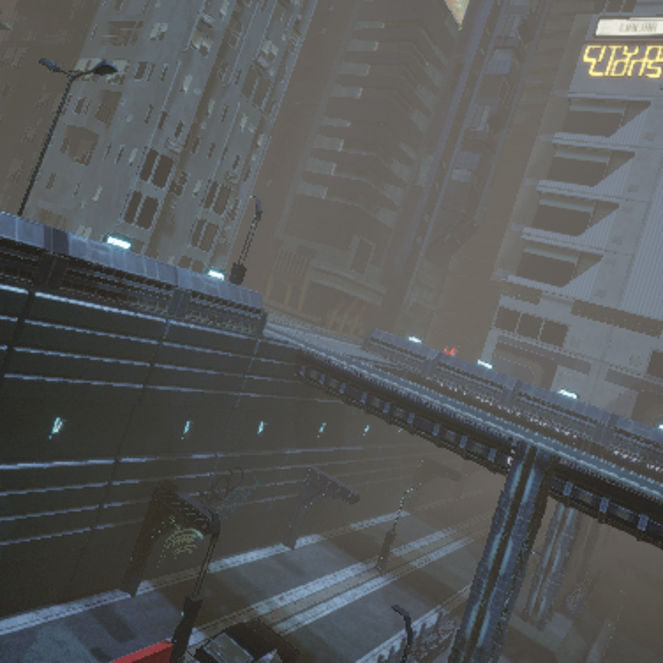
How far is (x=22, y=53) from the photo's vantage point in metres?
43.3

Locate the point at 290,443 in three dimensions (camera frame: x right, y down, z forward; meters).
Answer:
(-2.47, 6.32, 33.97)

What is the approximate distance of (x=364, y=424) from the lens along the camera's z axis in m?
41.0

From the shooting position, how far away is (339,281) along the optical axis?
57.5 m

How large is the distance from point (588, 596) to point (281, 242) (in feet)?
140

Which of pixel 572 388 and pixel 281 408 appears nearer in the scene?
pixel 281 408

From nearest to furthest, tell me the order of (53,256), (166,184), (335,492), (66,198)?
(53,256), (335,492), (166,184), (66,198)

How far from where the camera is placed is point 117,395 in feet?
73.6

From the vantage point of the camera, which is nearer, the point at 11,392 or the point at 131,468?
the point at 11,392

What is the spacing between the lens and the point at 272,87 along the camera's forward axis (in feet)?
138

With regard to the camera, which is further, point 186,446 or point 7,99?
point 7,99

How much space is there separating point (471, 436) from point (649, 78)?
55.9 meters

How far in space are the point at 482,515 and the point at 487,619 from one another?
35.6 m

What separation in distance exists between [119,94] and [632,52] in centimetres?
5720

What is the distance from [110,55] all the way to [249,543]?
34637 mm

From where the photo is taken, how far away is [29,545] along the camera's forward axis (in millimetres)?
21482

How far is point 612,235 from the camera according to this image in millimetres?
61268

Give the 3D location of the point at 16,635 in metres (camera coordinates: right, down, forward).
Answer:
(-11.24, 10.65, 21.28)

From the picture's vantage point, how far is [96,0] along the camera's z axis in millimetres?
41509

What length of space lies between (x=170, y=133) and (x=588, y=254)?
156 ft

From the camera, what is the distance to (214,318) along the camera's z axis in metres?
26.2

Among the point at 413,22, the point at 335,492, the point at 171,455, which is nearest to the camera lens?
the point at 171,455

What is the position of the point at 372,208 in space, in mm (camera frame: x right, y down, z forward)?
(4604, -13989, 62303)
